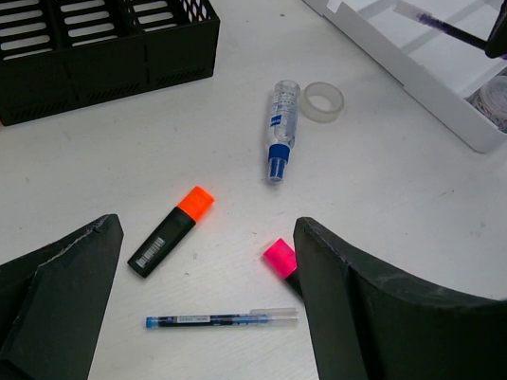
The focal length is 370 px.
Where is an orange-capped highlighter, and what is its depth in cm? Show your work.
Position in the image: (181, 221)
Edges: (135, 271), (206, 192)
Size in pixels = √((206 − 135)² + (271 − 192)²) = 106 px
Actual size ≈ 10.4 cm
Distance = focal length × actual size ÷ size in pixels = 370 × 10.4 ÷ 106 = 36.3 cm
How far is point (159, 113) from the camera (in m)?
0.44
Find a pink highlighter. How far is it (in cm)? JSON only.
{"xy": [280, 255], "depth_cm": 36.2}
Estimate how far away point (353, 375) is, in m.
0.08
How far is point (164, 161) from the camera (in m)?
0.41
